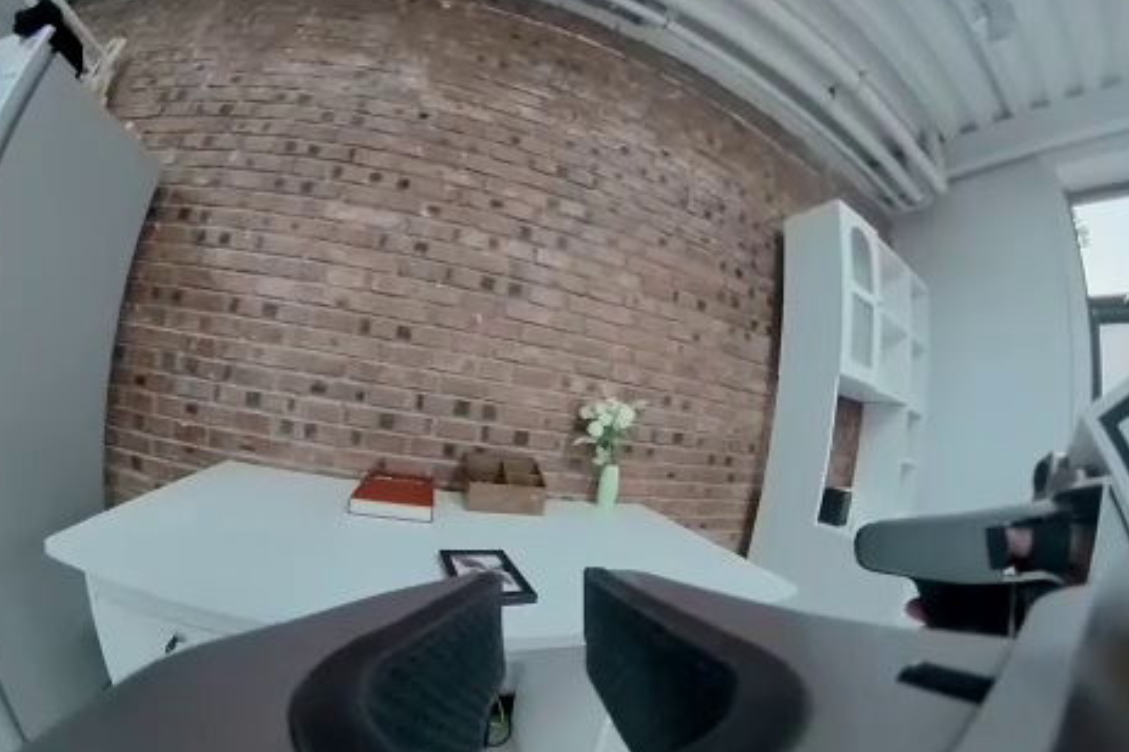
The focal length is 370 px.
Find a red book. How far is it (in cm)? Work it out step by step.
Location: (388, 495)
Edge pixels: (354, 491), (434, 500)
Size in the image = √((434 - 354)² + (500 - 491)²) = 81 px
Real size ≈ 16.6 cm
Depth = focal length · real size / size in the image = 370 · 16.6 / 81 = 75.8 cm
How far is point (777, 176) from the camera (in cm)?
133.7
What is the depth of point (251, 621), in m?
0.29
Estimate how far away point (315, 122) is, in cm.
78.4
